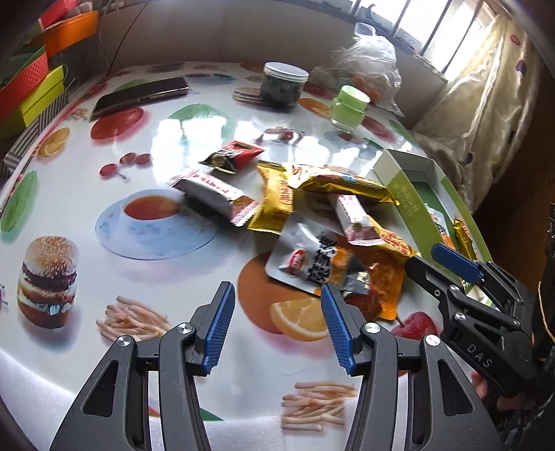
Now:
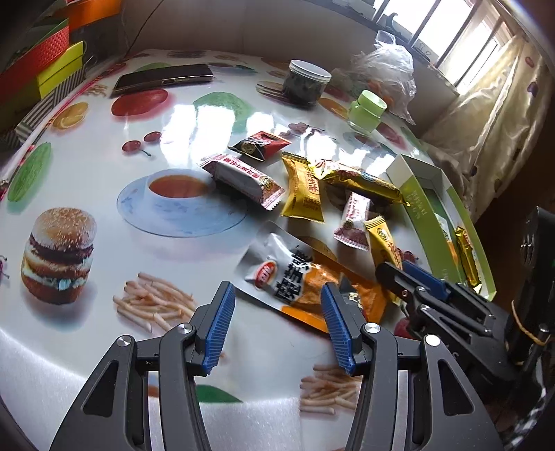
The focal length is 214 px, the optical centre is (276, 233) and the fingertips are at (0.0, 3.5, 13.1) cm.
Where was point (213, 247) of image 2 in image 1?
[185, 267]
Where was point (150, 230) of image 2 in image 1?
[125, 254]
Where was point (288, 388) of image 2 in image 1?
[269, 406]
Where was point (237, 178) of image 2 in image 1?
[206, 195]
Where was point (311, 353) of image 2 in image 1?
[293, 369]
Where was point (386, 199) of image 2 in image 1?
[374, 199]
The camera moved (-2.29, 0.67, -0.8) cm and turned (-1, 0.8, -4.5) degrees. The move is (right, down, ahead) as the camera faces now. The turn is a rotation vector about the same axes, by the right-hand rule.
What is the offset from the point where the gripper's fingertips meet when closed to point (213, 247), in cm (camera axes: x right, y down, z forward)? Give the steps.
Same point in image 1: (185, 267)
Lens distortion: too large to triangulate
Estimated depth ≈ 14.6 cm
Right of the camera = (x - centre x) · depth / focal length = (213 - 276) · 14.6 / 214 = -4.3 cm
Down from the camera = (y - centre y) · depth / focal length = (247 - 233) · 14.6 / 214 = 1.0 cm
Offset = (right, down, depth) - fingertips = (-4.3, 1.0, 14.6) - (0.0, 3.5, 13.1) = (-4.3, -2.5, 1.5) cm
If I closed now, would that point be between the fingertips? no
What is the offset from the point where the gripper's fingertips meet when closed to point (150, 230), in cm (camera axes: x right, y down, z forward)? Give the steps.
Same point in image 1: (125, 254)
Lens distortion: too large to triangulate
Estimated depth ≈ 13.7 cm
Right of the camera ≈ -9.2 cm
Down from the camera ≈ -0.2 cm
Offset = (right, down, depth) - fingertips = (-9.2, -0.2, 13.7) - (0.0, 3.5, 13.1) = (-9.2, -3.7, 0.6) cm
If I closed now, would that point be between the fingertips? no
